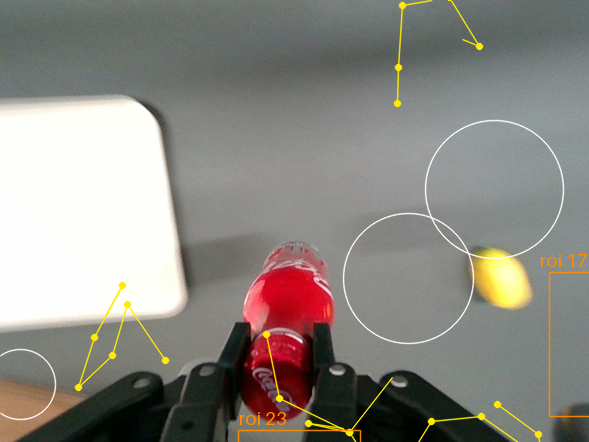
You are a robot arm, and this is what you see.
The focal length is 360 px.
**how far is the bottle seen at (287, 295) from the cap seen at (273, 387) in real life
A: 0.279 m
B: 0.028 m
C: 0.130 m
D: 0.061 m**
D

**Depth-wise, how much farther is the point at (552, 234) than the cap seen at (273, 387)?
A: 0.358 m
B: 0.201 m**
A

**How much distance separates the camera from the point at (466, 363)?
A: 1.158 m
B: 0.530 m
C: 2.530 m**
B

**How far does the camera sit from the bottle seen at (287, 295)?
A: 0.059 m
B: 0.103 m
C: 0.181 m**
C

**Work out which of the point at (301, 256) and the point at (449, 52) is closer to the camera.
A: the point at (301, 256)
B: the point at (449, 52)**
A

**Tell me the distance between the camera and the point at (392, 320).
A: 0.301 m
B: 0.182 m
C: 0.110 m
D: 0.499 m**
D

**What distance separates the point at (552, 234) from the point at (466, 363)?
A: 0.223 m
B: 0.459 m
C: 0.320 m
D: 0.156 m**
A

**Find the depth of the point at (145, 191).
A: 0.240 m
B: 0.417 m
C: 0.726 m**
B

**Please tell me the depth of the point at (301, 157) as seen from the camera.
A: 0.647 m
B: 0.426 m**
B

